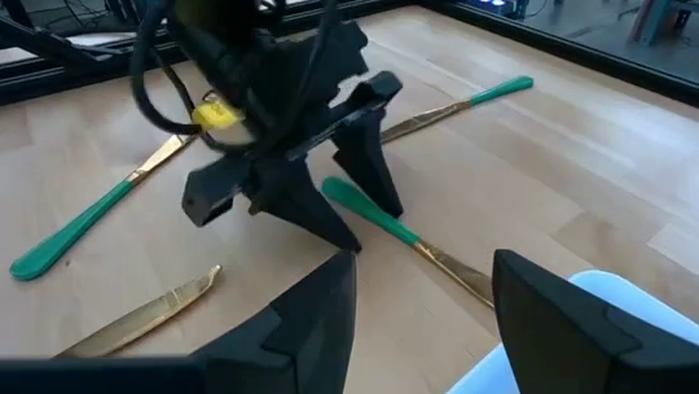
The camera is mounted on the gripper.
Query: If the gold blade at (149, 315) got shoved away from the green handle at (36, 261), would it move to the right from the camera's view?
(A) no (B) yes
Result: (B) yes
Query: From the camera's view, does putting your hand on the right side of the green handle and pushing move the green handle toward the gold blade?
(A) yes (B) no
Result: (B) no
